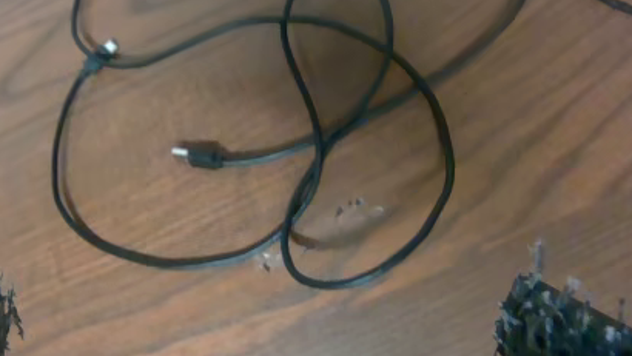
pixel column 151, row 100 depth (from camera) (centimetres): 34
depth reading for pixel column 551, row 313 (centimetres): 9
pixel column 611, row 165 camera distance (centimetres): 29
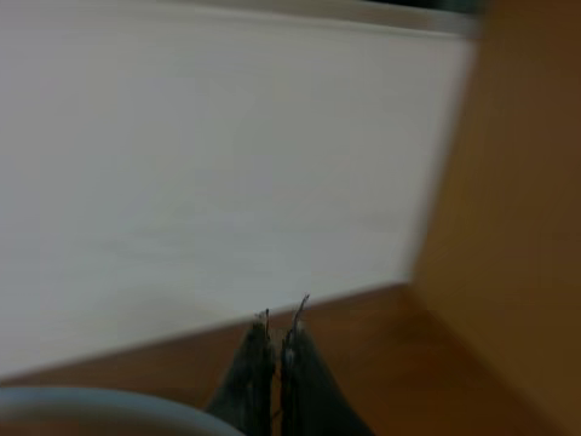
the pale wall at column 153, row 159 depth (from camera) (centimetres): 36
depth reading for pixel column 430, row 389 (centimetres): 47
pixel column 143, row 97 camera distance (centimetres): 33
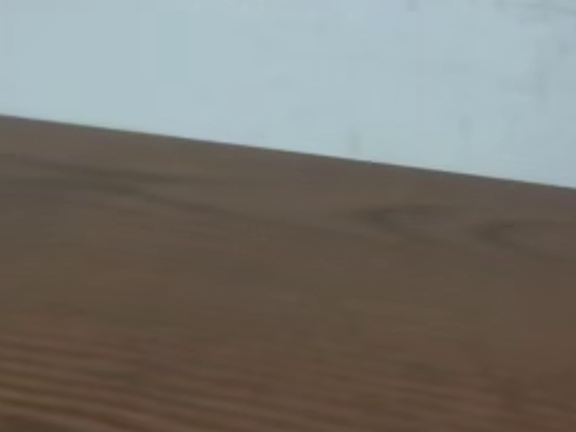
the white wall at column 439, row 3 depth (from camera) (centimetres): 56
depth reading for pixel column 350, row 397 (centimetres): 36
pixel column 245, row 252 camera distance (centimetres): 48
